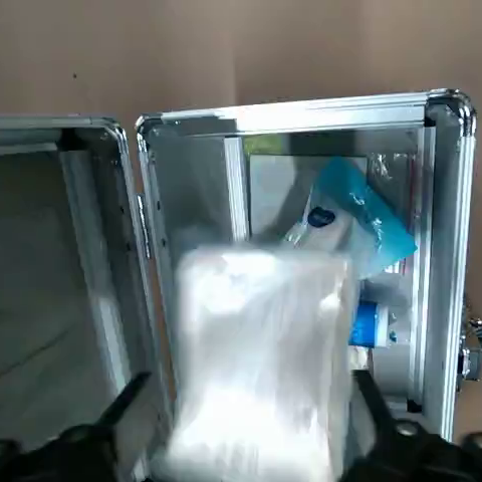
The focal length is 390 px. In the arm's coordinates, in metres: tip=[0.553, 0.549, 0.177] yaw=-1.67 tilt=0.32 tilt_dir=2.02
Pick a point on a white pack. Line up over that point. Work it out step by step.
White pack: at (262, 351)
Going straight down, the gripper lands at: (267, 359)
Gap right in the image ≈ -0.002 m
Gap up in the image ≈ 0.003 m
Image right, in the arm's axes = (cos(yaw), sin(yaw)) = (cos(-1.67), sin(-1.67)) = (-0.099, -0.995)
Image up, in the arm's axes = (-sin(yaw), cos(yaw)) = (0.995, -0.099)
Move = gap right × image right + gap up × image up = -0.002 × (-0.099, -0.995) + 0.003 × (0.995, -0.099) = (0.003, 0.002) m
New position = tip + move = (0.553, 0.549) + (0.003, 0.002) = (0.556, 0.551) m
Distance to move = √(0.003² + 0.002²) = 0.004 m
Lined up before moving (within 0.02 m)? 0.004 < 0.02, so yes
